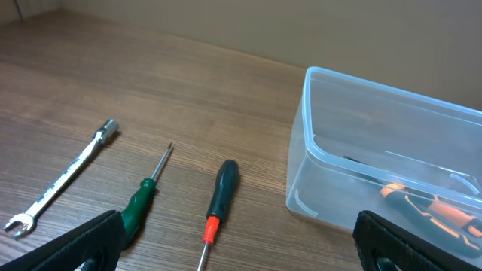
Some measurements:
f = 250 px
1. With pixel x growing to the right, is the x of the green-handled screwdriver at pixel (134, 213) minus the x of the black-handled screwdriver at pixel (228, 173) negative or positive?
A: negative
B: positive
A: negative
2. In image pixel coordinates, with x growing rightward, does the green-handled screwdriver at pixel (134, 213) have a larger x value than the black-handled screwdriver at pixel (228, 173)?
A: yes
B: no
B: no
